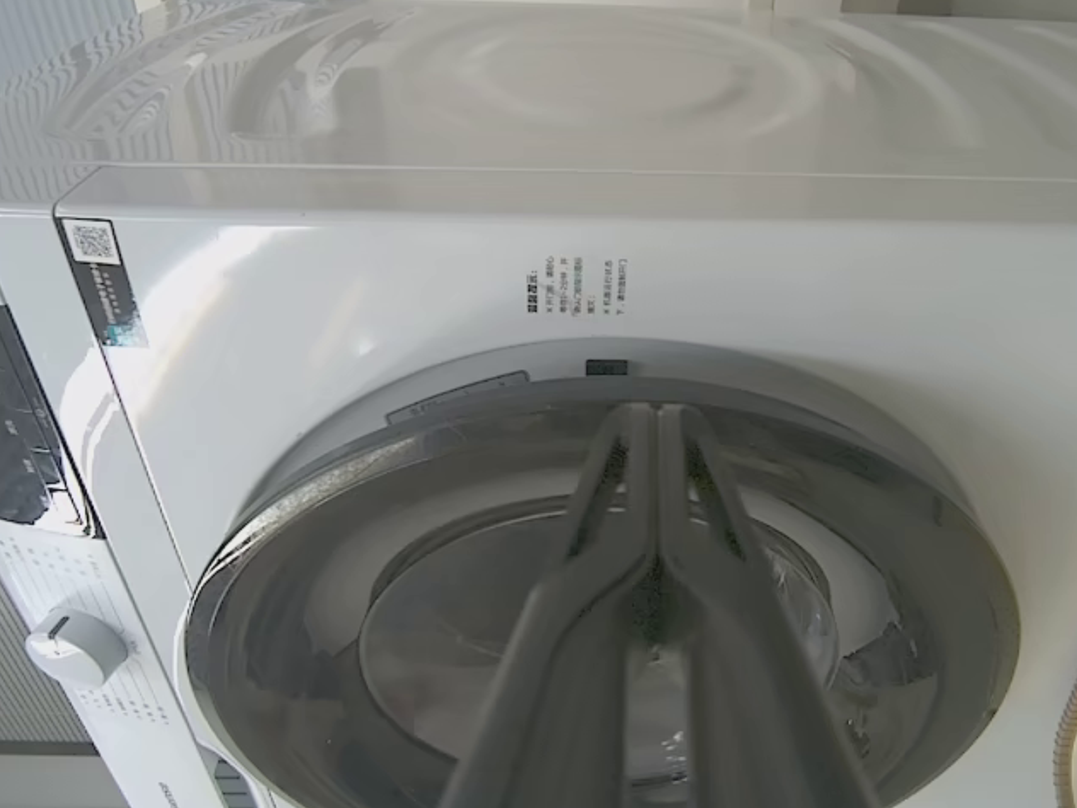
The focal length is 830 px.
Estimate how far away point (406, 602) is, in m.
0.453
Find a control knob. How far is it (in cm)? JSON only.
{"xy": [77, 652], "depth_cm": 47.8}
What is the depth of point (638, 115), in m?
0.445
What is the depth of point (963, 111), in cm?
46.6
